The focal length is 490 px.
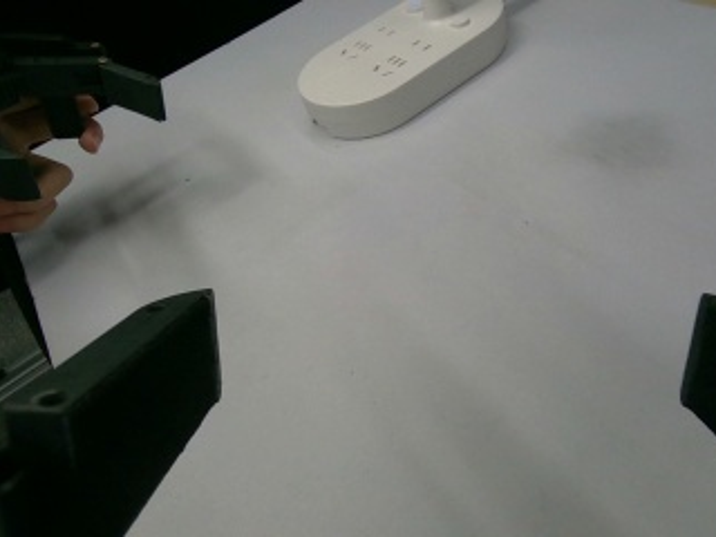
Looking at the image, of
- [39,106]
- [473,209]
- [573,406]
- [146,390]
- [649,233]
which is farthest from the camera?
[39,106]

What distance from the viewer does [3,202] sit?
1.067 feet

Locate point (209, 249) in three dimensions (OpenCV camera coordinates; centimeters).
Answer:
(-9.8, -1.3, 33.4)

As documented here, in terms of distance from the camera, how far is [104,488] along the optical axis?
6.6 centimetres

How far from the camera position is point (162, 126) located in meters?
0.460

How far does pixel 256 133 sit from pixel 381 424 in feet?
0.904

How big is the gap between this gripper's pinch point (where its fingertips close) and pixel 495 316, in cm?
13.7

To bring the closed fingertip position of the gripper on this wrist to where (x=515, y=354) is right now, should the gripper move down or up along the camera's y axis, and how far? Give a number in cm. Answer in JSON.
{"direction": "down", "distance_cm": 3.4}

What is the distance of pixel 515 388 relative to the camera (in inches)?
8.37

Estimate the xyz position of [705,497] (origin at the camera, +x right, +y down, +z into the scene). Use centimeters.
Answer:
(12.7, 8.4, 16.6)

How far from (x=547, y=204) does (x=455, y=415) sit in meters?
0.133

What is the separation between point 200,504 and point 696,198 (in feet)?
0.951

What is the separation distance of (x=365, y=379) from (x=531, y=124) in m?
0.202

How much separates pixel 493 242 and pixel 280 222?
0.142 meters

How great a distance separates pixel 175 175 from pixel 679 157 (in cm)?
35.7

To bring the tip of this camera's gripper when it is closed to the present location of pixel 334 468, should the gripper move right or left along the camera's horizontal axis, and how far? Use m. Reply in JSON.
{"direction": "left", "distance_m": 0.029}

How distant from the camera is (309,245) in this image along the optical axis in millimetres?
308

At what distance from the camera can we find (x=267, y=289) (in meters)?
0.296

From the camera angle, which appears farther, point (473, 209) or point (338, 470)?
point (473, 209)

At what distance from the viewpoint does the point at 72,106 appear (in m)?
0.323

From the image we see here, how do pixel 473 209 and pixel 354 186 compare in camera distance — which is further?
pixel 354 186

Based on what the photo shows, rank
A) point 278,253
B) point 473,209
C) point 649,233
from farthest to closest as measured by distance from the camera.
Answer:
point 278,253 → point 473,209 → point 649,233

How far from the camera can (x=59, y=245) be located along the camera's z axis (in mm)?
388

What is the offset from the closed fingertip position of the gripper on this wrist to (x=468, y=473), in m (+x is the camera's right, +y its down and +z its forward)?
(0.028, 0.078, 0.087)

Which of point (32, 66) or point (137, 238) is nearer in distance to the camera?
point (32, 66)

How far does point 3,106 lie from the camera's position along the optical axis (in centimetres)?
30.0

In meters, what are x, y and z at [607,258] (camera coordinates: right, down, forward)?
(0.127, -0.005, 0.237)
